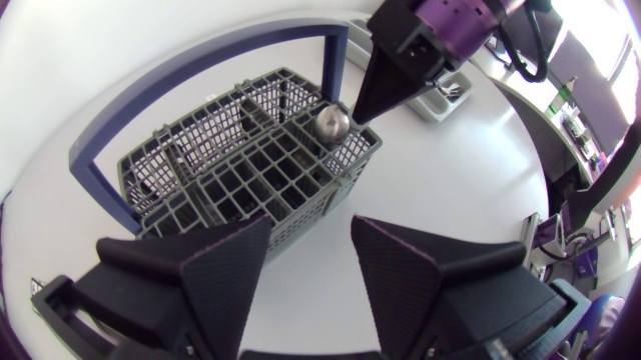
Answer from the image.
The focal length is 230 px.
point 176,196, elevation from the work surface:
12 cm.
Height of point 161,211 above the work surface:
12 cm.
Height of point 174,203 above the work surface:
12 cm.
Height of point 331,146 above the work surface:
12 cm.
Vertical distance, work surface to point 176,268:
23 cm.
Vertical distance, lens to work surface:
27 cm.
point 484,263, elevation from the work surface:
23 cm.
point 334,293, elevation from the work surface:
0 cm.
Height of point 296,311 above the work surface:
0 cm.
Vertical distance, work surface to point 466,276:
23 cm.
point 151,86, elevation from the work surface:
22 cm.
